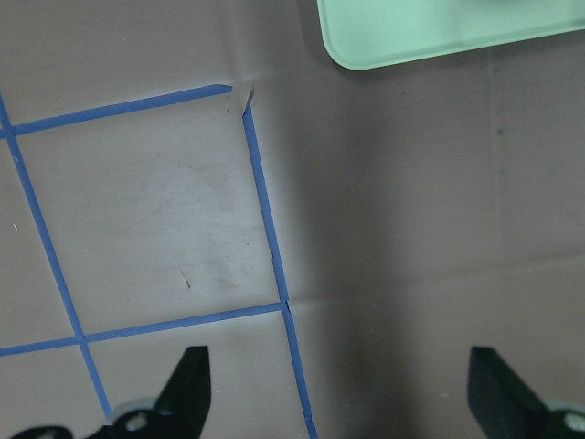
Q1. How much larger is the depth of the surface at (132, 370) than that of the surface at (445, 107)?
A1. ~8.1 centimetres

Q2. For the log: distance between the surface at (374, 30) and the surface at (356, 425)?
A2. ~44.4 centimetres

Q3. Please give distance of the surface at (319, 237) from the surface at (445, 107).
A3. ~18.2 centimetres

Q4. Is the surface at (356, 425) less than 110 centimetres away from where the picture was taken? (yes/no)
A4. yes

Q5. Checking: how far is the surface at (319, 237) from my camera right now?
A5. ~45.4 centimetres

